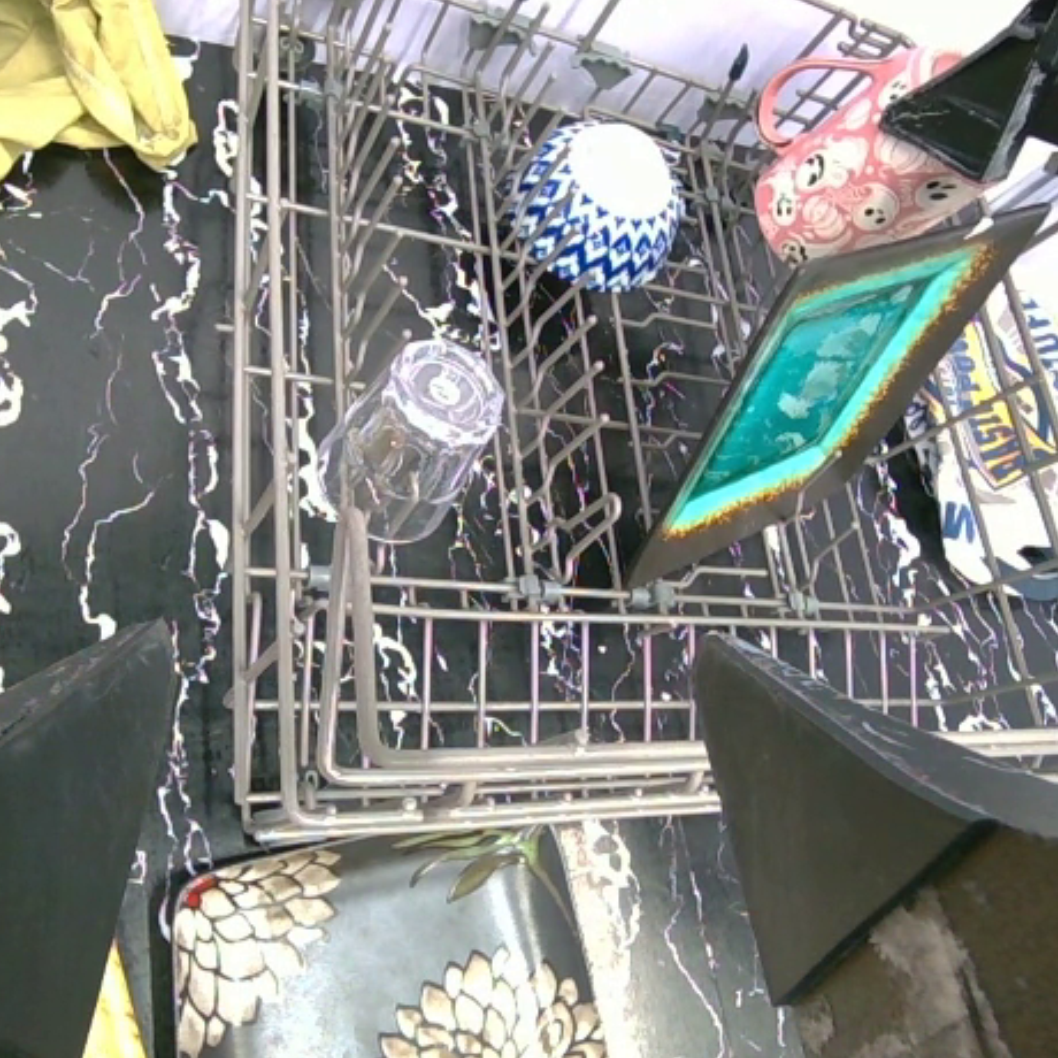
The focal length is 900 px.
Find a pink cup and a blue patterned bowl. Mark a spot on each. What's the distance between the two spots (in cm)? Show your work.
Pink cup: pixel (847, 185), depth ≈ 49.6 cm
Blue patterned bowl: pixel (617, 219), depth ≈ 53.4 cm
Difference in the image plane ≈ 12.2 cm
Depth difference = 53.4 - 49.6 = 3.8 cm
Distance = √(difference in the image plane² + depth difference²) = √(12.2² + 3.8²) = 12.8 cm
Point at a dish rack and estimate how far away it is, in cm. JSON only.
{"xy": [520, 695], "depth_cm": 49.7}
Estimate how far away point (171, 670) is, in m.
0.150
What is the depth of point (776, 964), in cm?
11.4
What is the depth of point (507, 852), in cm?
44.0
